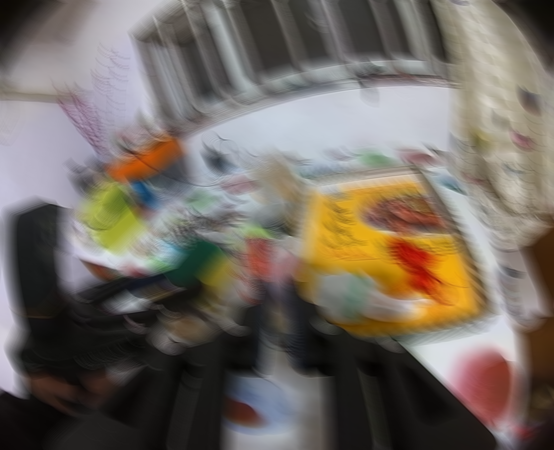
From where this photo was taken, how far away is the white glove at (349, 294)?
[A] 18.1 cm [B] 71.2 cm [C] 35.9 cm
[A] 18.1 cm
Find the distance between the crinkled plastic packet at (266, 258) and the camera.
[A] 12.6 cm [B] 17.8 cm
[A] 12.6 cm
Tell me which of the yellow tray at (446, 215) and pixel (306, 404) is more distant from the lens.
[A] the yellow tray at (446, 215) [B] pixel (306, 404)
[A] the yellow tray at (446, 215)
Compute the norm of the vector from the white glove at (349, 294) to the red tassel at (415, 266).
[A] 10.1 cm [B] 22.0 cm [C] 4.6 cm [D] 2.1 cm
[A] 10.1 cm
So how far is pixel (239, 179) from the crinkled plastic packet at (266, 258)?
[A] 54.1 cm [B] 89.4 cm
[A] 54.1 cm
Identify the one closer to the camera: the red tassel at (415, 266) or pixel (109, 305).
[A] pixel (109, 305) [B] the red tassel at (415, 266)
[A] pixel (109, 305)
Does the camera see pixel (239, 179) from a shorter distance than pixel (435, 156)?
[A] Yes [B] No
[B] No
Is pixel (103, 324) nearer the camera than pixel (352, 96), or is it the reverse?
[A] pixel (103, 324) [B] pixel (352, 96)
[A] pixel (103, 324)
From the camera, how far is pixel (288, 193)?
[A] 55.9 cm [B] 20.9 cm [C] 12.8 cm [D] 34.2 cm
[D] 34.2 cm
